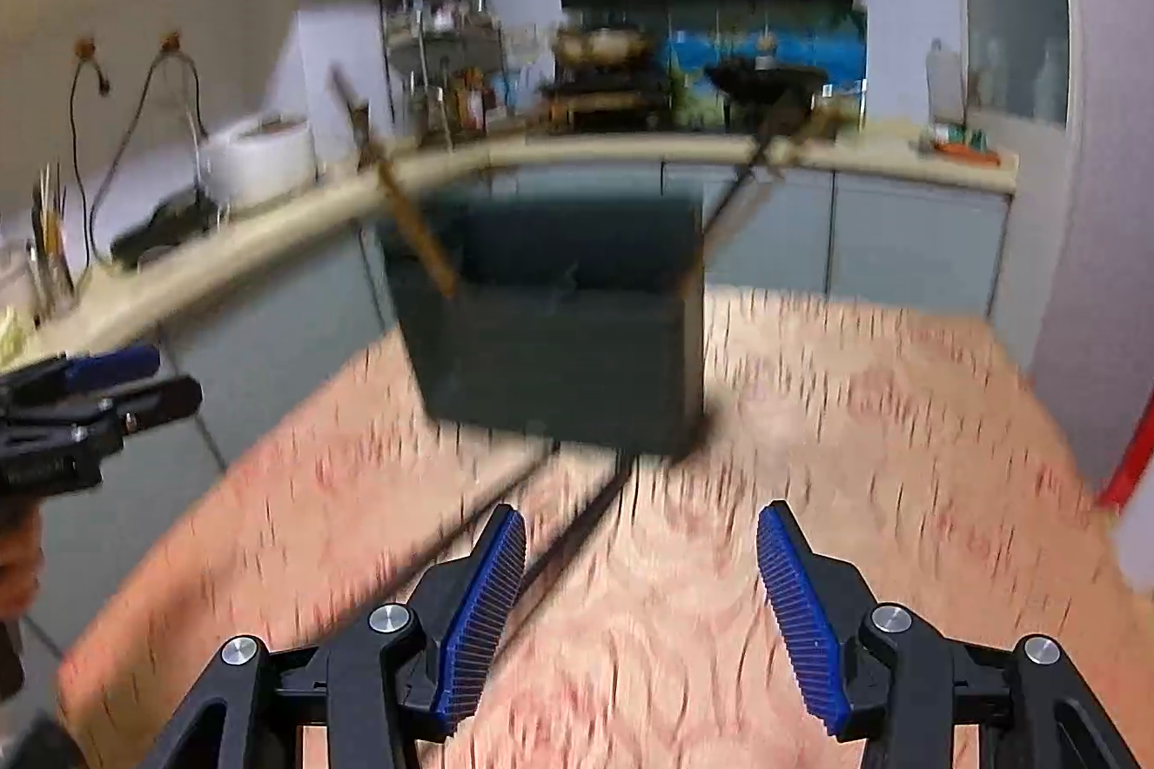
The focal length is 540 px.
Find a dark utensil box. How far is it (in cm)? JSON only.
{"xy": [570, 335], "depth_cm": 31.3}
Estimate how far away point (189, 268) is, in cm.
57.4
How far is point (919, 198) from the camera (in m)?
0.94
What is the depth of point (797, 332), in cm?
49.7
